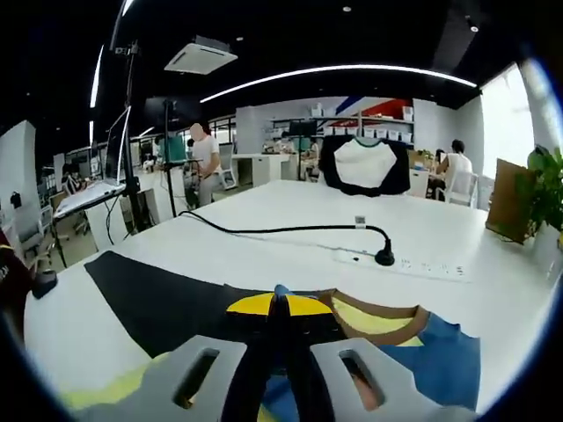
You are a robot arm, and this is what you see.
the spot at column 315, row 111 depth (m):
4.58
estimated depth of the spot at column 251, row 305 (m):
0.09
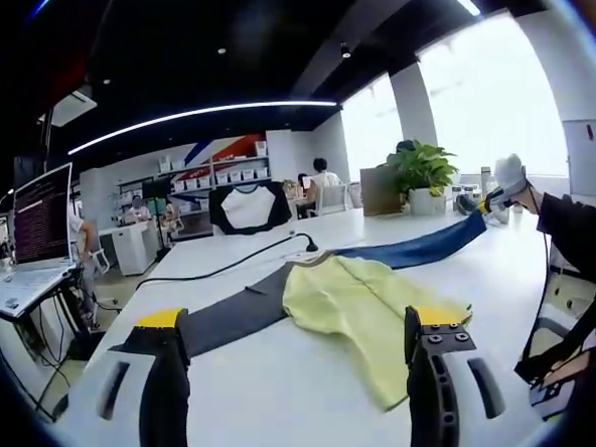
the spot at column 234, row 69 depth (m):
2.45
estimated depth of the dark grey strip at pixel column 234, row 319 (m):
0.32
